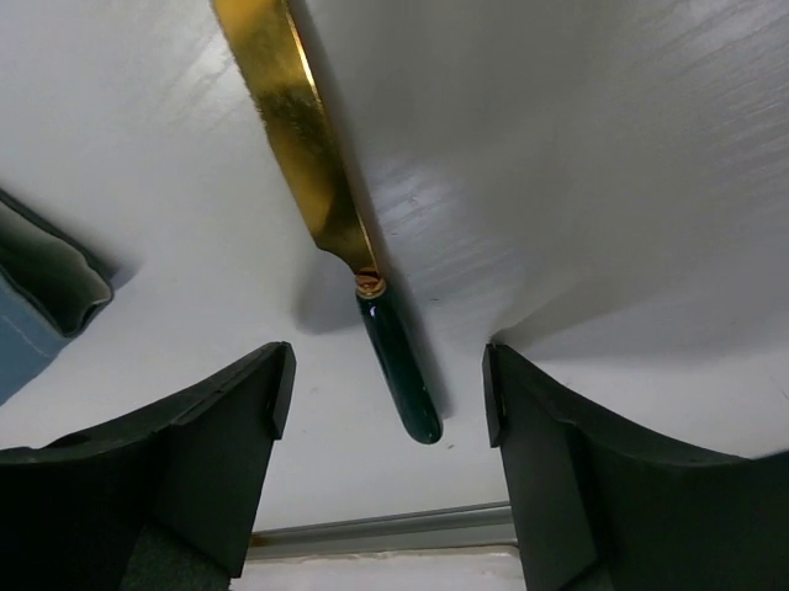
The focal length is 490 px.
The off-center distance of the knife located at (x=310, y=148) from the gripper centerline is 15mm left.
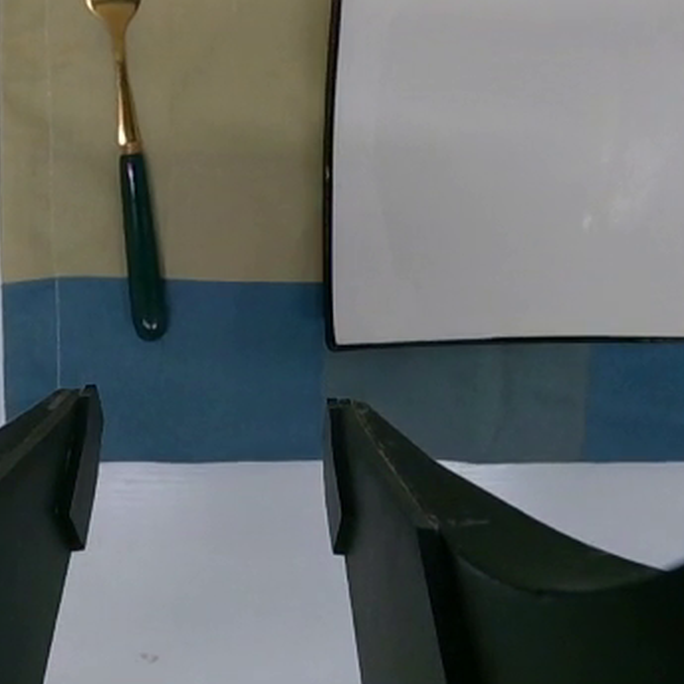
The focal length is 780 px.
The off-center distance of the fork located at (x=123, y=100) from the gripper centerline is 44mm left.
